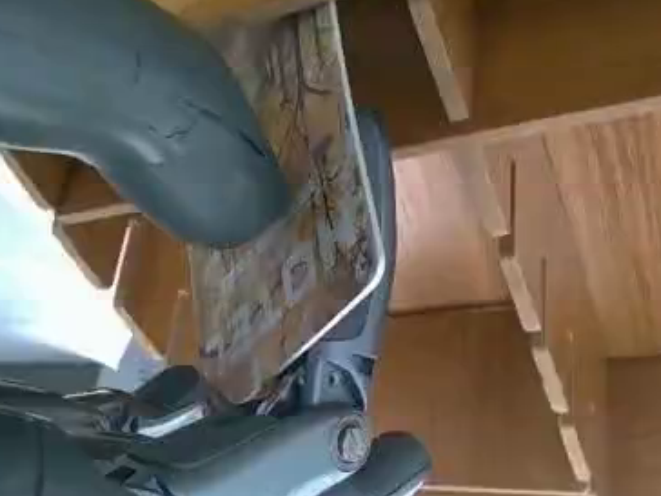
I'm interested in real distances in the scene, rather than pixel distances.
Quick check: how far is the spot at <182, 329> from the spot at <100, 378>? No need to be exact.
Answer: 3326 mm
The spot at <100, 378> is how far from the camera? No need to be exact.
Answer: 3342 mm
Distance from camera: which is greater, the spot at <471, 396> or the spot at <182, 329>?
Answer: the spot at <471, 396>
Who is nearer to the camera, the spot at <91, 378> or the spot at <616, 387>?
Answer: the spot at <616, 387>
What is the direct line distance between the spot at <422, 378> and the spot at <91, 378>? No need to be exact.
Answer: 3315 mm
Guess how far the spot at <422, 378> is from the lens. No need to be exact.
Answer: 245 mm
How far off is the spot at <507, 347> from whoever took this picture? No need to be exact.
Answer: 241 mm
